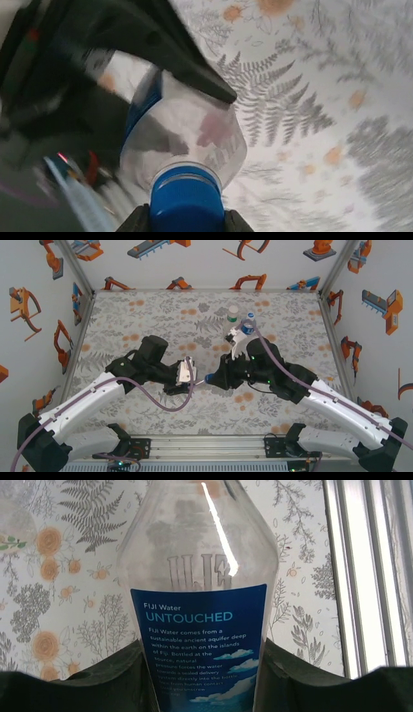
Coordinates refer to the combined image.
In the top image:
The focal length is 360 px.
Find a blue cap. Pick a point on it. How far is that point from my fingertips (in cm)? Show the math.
Where the fingertips would meet: pixel (189, 214), depth ≈ 14.9 cm
Blue cap: pixel (187, 215), depth ≈ 13.3 cm
Forward = object depth - fingertip depth = 13.3 - 14.9 = -1.6 cm
Right of the fingertips ≈ 0.0 cm
Down from the fingertips ≈ -0.2 cm
Distance = sqrt(forward^2 + right^2 + down^2) = sqrt((-1.6)^2 + 0.0^2 + (-0.2)^2) = 1.6 cm
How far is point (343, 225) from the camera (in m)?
0.341
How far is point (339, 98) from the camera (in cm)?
35.6
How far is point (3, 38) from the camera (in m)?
0.141
